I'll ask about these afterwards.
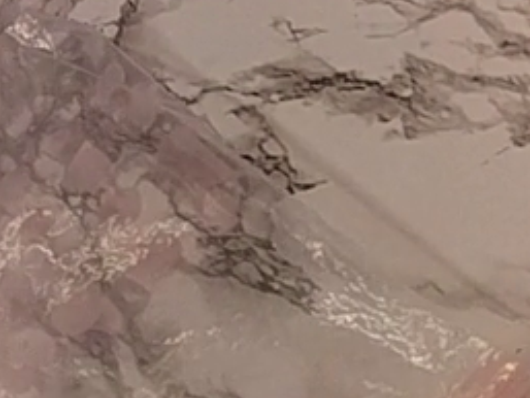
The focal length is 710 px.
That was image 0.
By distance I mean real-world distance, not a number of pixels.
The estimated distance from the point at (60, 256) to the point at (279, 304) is 13.0 centimetres.
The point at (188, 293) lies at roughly 29.5 centimetres from the camera.
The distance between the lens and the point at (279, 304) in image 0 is 27.2 centimetres.
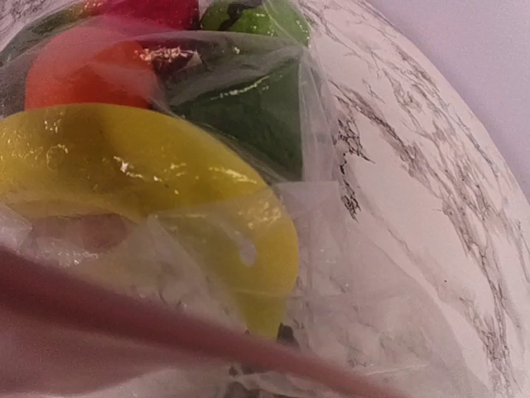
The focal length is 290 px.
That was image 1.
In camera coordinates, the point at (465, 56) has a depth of 32.6 centimetres.
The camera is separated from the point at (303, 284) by 15.4 centimetres.
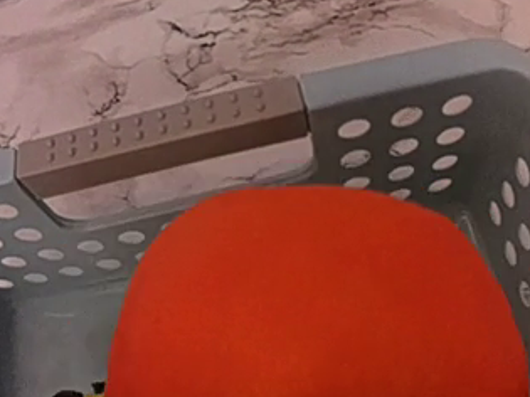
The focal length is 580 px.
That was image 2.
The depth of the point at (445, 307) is 8.4 centimetres.
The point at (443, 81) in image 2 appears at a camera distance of 14.2 centimetres.
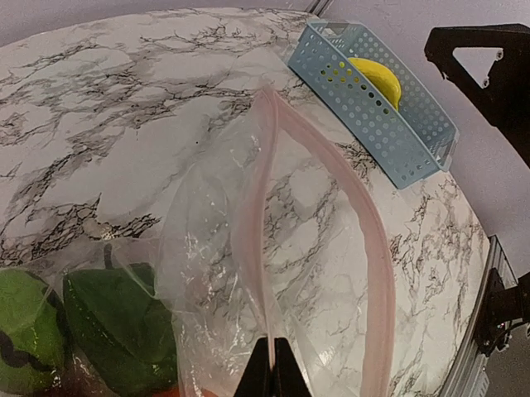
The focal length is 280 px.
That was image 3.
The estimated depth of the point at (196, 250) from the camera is 23.6 centimetres.
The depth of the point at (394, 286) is 31.1 centimetres.
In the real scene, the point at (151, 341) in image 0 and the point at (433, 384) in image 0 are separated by 12.2 centimetres, point to point.
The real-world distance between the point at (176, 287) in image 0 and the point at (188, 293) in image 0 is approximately 0.8 centimetres.
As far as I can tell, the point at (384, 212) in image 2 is 9.4 centimetres from the camera.
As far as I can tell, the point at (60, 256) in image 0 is 34.4 centimetres from the camera.
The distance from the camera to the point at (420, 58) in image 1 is 36.1 centimetres.
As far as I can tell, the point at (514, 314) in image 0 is 22.6 centimetres from the camera.
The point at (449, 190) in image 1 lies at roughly 22.8 centimetres from the camera.
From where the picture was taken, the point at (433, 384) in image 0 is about 22.7 centimetres away.
